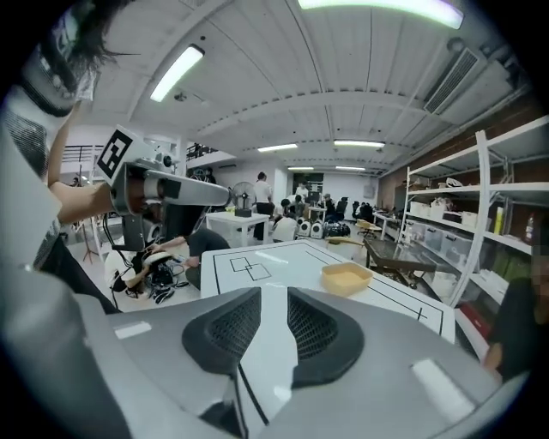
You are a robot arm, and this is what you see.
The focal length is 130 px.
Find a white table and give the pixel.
column 283, row 258
